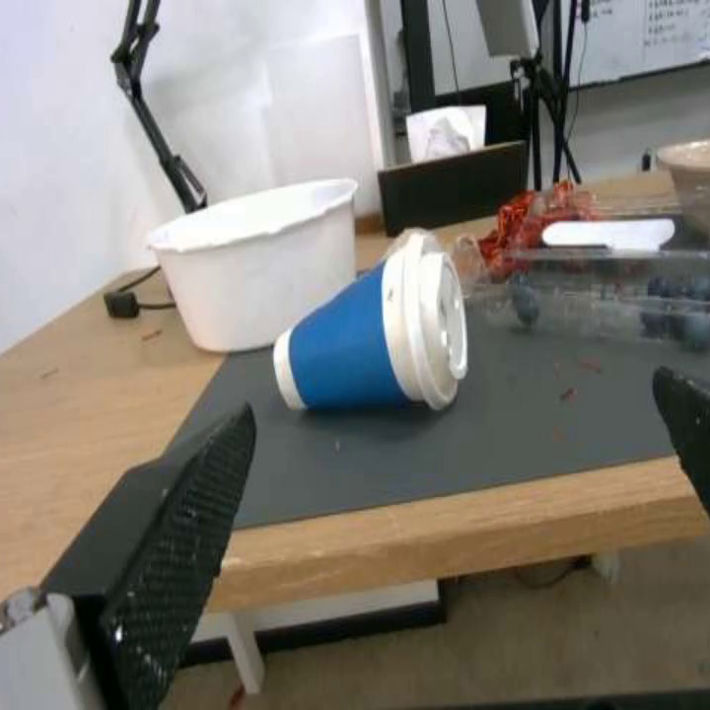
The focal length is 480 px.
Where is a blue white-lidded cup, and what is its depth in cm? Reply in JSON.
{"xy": [387, 343], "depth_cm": 28.6}
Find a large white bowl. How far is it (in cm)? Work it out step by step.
Location: (248, 262)
Edge pixels: (173, 297), (354, 237)
Apparent size = √((354 - 173)² + (297 - 237)²) = 191 px
Actual size ≈ 18.2 cm
Distance = focal length · actual size / apparent size = 480 · 18.2 / 191 = 45.7 cm
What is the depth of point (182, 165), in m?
0.697
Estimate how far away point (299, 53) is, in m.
0.720
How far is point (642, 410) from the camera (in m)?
0.288
